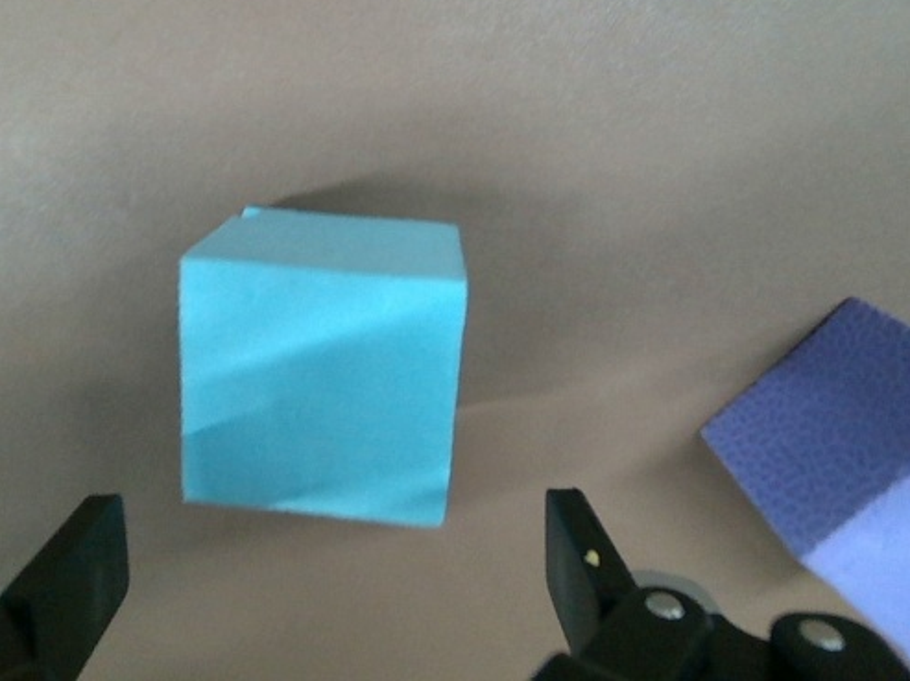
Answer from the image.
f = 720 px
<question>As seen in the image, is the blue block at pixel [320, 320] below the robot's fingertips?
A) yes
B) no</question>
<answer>B</answer>
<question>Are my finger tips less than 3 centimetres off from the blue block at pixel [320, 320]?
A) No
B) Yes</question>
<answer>A</answer>
